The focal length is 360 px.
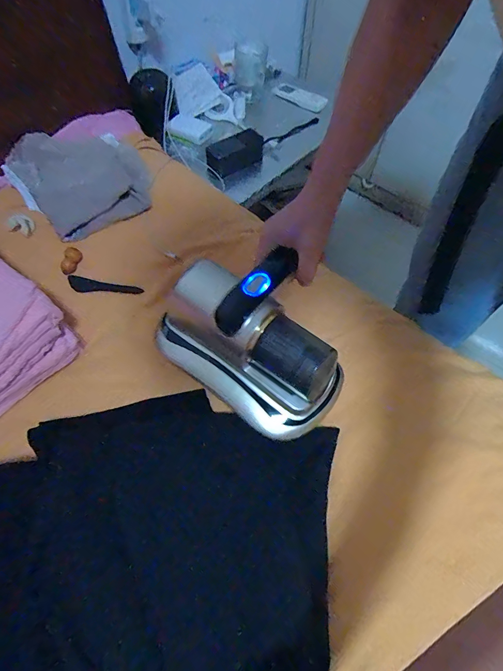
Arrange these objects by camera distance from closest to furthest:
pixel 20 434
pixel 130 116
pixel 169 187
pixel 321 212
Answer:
pixel 321 212 → pixel 20 434 → pixel 169 187 → pixel 130 116

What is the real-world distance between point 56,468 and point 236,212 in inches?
23.46

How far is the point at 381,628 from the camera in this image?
14.31 inches

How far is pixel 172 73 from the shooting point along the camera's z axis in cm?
88.0

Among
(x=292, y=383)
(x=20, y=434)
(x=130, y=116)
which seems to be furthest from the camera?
(x=130, y=116)

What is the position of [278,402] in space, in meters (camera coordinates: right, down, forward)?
(0.029, 0.073, 0.392)

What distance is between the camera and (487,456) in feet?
1.45

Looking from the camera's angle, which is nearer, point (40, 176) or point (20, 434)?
point (20, 434)

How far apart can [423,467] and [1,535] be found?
18.11 inches

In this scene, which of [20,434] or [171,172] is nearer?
[20,434]

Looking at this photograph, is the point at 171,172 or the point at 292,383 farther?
the point at 171,172

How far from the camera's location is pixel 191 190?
2.408 feet

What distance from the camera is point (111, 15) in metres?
0.79

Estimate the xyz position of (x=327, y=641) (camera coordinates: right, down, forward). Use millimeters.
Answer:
(74, 296, 352)

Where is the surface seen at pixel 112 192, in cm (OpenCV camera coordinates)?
(-24.1, -24.9, 63.1)

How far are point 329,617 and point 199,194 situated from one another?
71.6 centimetres

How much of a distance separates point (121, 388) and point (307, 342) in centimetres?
29.0

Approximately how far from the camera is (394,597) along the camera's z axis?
14.85 inches

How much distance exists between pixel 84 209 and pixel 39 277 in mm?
139

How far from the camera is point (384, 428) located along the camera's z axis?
17.99 inches

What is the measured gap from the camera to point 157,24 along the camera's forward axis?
2.725ft

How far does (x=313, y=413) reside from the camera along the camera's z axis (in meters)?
0.39

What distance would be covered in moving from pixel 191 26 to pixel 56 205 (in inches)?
25.70
